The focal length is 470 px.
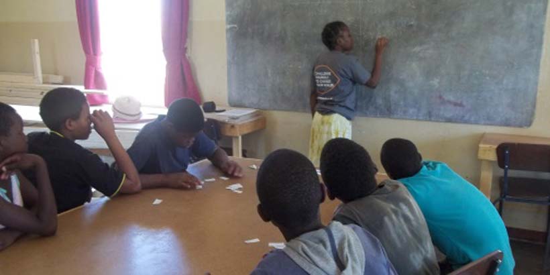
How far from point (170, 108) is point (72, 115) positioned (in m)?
0.46

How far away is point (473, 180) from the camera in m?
3.80

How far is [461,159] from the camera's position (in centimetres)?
380

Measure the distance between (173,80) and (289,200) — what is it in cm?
399

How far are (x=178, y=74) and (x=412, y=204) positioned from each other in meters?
3.76

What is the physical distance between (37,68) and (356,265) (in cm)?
527

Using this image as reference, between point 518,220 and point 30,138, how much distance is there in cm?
348

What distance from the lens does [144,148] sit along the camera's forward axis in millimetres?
2357

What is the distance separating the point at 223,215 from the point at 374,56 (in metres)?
2.46

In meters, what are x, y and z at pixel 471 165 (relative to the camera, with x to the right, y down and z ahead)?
(1.58, 0.22, 3.79)

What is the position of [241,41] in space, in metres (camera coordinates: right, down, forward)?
(-0.32, -0.93, 4.57)

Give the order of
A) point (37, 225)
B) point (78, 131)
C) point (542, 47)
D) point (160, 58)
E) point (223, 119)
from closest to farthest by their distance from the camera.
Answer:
point (37, 225) → point (78, 131) → point (542, 47) → point (223, 119) → point (160, 58)

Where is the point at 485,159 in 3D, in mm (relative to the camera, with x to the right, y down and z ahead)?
(1488, 159, 3324)

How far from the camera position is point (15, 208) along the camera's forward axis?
1.61 metres

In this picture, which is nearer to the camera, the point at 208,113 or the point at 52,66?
the point at 208,113

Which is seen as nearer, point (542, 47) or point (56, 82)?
point (542, 47)

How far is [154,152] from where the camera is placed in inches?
94.7

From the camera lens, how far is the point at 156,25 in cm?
520

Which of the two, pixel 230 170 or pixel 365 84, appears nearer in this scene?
pixel 230 170

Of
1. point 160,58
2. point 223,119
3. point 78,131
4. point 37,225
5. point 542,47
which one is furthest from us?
point 160,58

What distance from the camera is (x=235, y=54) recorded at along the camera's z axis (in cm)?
464

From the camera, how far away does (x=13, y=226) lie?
1.61 m

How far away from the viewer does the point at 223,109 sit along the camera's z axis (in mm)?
4590
